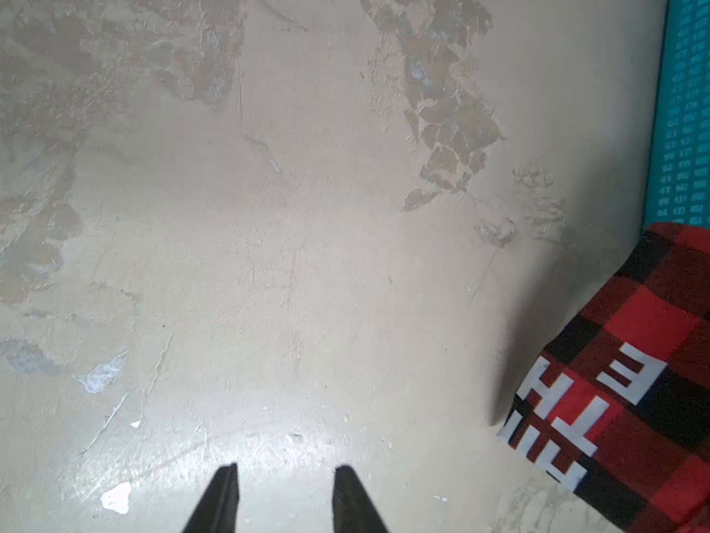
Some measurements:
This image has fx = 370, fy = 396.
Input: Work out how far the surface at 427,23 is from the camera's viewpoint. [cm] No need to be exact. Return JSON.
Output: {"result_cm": 30}
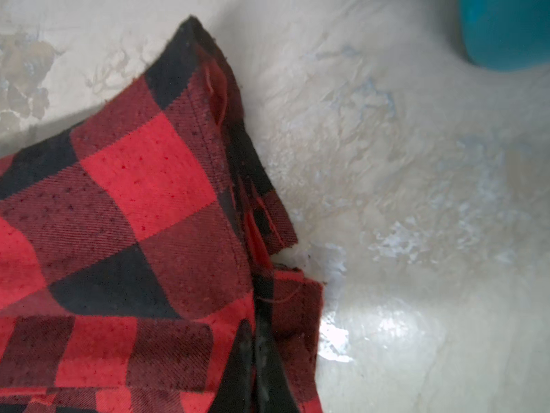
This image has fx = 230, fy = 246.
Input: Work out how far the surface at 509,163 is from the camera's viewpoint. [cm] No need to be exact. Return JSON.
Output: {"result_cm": 11}
